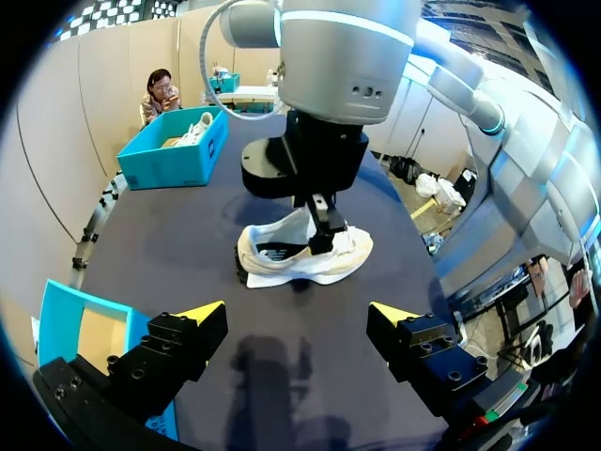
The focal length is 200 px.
**The surface at <147, 109> or the surface at <466, 191>, which one's closer?**
The surface at <147, 109>.

**The surface at <200, 224> or the surface at <340, 314>, which one's closer?**
The surface at <340, 314>.

**The surface at <452, 194> or the surface at <255, 134>, which one's closer?**
The surface at <255, 134>.

